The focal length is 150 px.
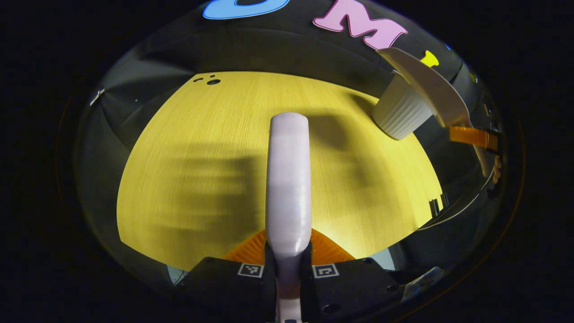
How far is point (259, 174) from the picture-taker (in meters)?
0.258

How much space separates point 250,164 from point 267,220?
0.576 feet

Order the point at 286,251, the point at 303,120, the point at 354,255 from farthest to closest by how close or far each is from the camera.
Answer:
the point at 354,255, the point at 303,120, the point at 286,251

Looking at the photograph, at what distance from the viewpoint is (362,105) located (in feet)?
1.605

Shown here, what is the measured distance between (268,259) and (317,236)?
0.174 feet

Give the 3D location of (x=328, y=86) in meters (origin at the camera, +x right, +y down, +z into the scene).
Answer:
(0.178, -0.377, 0.512)

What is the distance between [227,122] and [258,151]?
122mm

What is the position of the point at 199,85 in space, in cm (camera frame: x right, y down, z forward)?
(-32.9, -33.8, 38.8)

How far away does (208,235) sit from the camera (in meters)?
0.183

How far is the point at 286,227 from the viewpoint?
100 mm

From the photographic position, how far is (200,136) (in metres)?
0.276

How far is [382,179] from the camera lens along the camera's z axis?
1.015 ft

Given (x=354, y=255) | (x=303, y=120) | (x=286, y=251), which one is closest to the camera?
(x=286, y=251)

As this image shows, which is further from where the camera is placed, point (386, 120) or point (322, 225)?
point (386, 120)

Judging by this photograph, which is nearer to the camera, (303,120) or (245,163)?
(303,120)

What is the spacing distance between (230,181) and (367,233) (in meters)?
0.297

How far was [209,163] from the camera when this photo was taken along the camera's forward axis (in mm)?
250

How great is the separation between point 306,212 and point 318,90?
51.9cm

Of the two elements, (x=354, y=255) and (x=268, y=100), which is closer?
(x=354, y=255)

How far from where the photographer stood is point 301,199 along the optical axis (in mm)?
108

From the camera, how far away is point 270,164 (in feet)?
0.394

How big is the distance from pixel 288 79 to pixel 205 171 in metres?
0.492

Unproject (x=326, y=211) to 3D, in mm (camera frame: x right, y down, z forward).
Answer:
(73, 100, 244)
